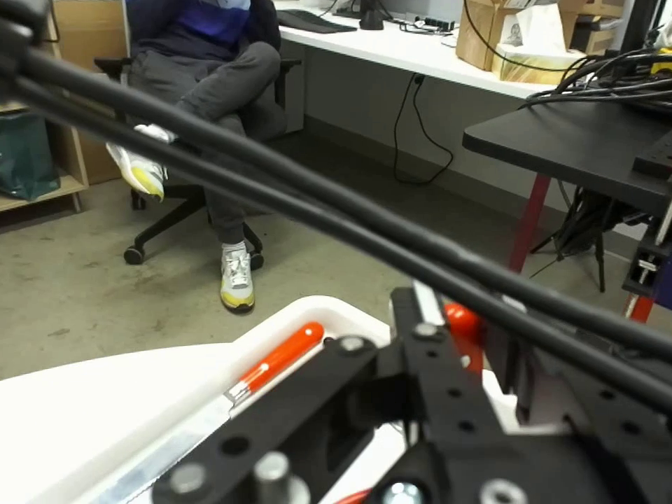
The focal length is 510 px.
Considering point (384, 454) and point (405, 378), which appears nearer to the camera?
point (405, 378)

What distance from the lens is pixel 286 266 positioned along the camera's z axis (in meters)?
1.906

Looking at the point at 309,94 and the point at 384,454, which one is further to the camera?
the point at 309,94

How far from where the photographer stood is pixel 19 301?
1.647 m

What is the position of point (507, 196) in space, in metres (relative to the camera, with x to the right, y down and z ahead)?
(0.817, -0.265, 2.403)

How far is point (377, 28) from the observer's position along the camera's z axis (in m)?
2.171

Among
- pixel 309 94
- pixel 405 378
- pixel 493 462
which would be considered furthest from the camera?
pixel 309 94

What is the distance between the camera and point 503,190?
2.417m

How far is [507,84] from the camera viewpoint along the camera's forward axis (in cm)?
137.9

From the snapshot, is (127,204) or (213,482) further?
(127,204)

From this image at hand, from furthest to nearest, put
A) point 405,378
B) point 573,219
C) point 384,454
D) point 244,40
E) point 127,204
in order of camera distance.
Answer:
point 127,204
point 244,40
point 573,219
point 384,454
point 405,378

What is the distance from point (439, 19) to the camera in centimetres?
232.0

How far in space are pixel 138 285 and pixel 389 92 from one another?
1586 mm

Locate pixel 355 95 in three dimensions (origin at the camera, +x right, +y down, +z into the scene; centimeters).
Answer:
(10.6, -85.0, 278.4)

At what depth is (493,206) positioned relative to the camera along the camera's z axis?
2.453 metres

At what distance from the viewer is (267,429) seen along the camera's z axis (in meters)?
0.093

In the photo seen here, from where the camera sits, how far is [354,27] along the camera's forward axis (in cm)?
212.7

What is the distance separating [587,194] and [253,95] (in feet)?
3.746

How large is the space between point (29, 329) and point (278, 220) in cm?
100.6

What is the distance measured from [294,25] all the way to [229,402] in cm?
197.9

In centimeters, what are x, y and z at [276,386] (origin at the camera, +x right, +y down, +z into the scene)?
(-1.2, 2.8, 10.6)

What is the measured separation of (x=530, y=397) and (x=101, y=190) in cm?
252.1

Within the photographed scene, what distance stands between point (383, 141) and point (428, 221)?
0.702m
